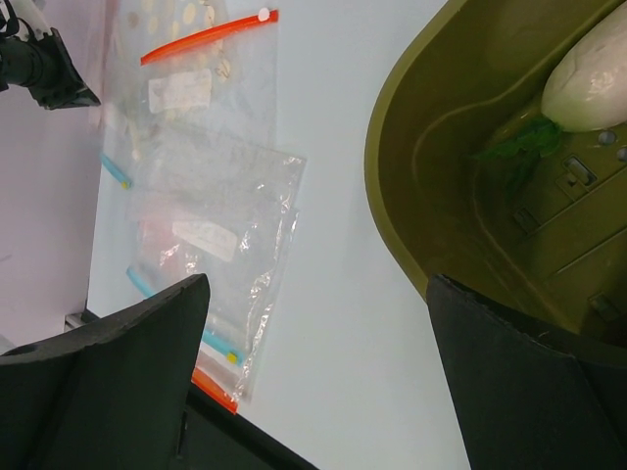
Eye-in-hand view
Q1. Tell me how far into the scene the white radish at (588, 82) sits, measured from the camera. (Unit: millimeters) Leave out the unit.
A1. 209

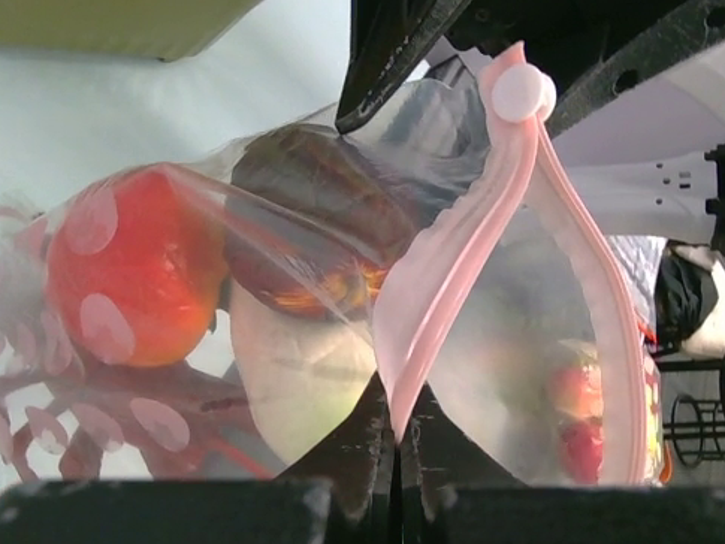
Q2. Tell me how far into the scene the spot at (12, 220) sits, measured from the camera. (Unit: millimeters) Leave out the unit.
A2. 436

